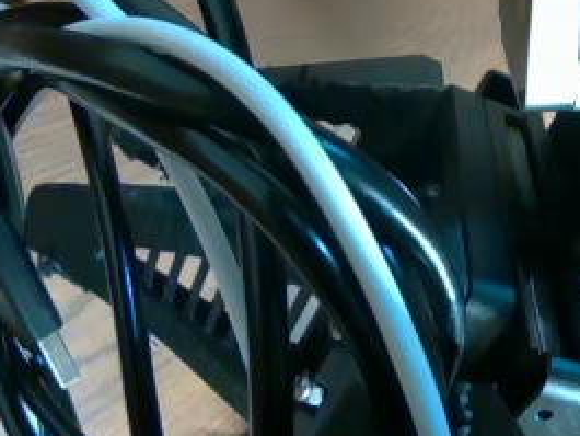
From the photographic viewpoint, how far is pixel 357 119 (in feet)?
0.549

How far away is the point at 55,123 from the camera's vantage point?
13.25 inches

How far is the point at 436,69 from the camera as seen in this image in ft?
0.563

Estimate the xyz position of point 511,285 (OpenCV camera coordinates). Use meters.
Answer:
(0.041, 0.013, 0.126)

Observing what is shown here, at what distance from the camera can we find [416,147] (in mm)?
170

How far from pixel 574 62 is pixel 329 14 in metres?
0.378

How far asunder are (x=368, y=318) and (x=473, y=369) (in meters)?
0.050

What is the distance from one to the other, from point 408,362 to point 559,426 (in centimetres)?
5.6

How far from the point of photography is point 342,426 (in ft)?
0.261

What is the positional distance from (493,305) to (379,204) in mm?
42

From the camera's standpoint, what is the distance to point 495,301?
12.2cm

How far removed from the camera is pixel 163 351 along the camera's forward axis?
1.448ft

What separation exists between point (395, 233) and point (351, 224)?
0.013 metres

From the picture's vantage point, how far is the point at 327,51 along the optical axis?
19.13 inches

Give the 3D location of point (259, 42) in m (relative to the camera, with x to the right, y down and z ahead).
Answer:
(-0.017, -0.105, 0.431)

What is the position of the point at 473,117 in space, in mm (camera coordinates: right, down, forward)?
(43, -23, 160)

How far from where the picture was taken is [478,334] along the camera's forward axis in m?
0.121
